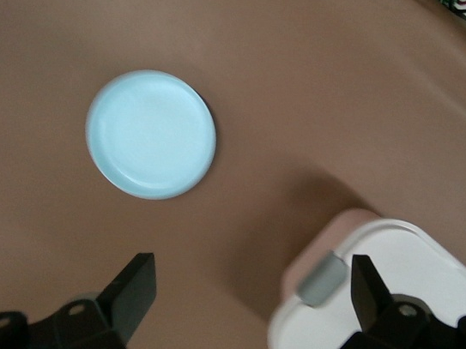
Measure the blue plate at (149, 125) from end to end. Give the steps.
Actual span ~ 19.2 cm
Edge pixels: (104, 88), (198, 182)
Span in pixels = sqrt((198 - 104)**2 + (182 - 88)**2) = 133 px
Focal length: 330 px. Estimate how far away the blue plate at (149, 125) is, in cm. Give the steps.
Depth = focal length * actual span / span in pixels = 330 * 19.2 / 133 = 47.6 cm
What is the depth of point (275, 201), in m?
0.524
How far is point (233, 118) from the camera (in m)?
0.508
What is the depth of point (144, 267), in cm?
13.8
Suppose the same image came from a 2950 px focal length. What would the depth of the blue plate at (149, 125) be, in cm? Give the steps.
Depth = focal length * actual span / span in pixels = 2950 * 19.2 / 133 = 425.9 cm
